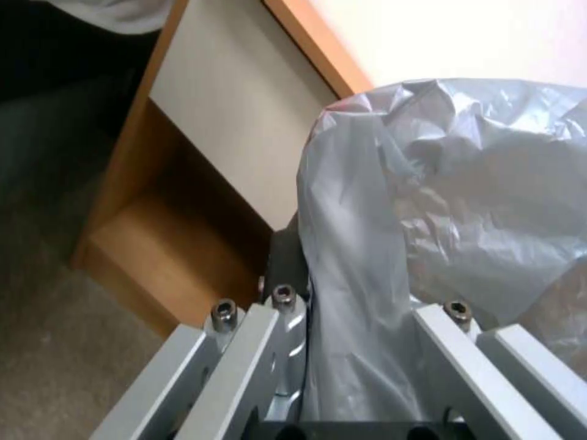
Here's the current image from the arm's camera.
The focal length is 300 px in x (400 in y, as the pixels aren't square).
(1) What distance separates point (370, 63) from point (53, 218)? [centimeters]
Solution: 59.9 cm
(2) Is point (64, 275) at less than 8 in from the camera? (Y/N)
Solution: N
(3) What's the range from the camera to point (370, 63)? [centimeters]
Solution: 59.3 cm
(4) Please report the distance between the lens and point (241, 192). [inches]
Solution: 14.6 in
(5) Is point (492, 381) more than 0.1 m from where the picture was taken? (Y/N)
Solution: N
